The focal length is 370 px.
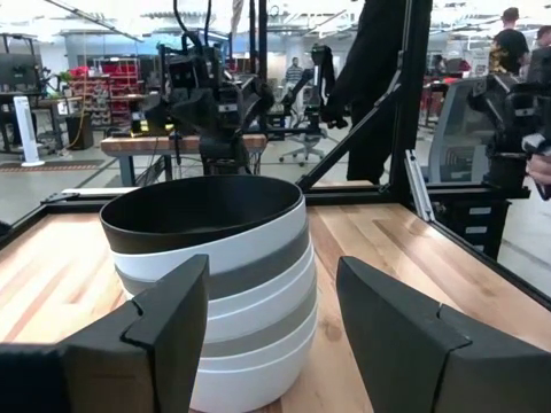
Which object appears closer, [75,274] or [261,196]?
[261,196]

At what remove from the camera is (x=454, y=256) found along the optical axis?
57.1 centimetres

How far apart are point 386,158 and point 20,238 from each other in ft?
2.489

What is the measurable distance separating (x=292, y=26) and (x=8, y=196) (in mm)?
3553

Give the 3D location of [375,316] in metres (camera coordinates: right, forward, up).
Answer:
(0.022, 0.084, -0.024)

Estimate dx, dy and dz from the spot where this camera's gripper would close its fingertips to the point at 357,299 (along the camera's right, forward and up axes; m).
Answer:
(0.019, -0.017, -0.003)

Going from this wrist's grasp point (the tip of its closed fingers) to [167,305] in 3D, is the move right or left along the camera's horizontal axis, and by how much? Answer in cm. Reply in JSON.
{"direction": "left", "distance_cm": 2.3}

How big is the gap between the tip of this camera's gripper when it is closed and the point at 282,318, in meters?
0.167

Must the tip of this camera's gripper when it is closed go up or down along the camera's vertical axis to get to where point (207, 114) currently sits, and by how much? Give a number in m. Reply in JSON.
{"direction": "up", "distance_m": 0.158}

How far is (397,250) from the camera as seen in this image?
59.0cm

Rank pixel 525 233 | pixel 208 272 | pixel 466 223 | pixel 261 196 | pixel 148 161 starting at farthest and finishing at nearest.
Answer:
pixel 525 233, pixel 148 161, pixel 466 223, pixel 261 196, pixel 208 272

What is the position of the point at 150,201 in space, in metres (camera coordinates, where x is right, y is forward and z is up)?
(-0.116, 0.336, 0.005)

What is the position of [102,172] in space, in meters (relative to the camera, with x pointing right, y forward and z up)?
(-2.017, 4.184, 0.396)

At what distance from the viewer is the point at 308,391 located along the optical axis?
0.315m

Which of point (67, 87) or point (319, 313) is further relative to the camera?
point (67, 87)

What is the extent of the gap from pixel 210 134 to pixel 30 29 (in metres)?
5.640

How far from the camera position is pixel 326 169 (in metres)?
0.778

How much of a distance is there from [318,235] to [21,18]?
5.794 m

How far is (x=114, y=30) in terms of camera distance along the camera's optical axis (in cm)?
480.2

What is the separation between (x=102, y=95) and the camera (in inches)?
193.96

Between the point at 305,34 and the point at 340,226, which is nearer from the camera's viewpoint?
the point at 340,226

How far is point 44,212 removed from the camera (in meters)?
0.714

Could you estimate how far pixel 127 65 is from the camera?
190.53 inches

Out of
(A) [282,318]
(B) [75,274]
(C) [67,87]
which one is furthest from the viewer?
(C) [67,87]

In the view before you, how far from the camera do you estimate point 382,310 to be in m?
0.081

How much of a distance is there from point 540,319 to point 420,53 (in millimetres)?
525

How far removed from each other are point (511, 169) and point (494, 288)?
18.03 inches
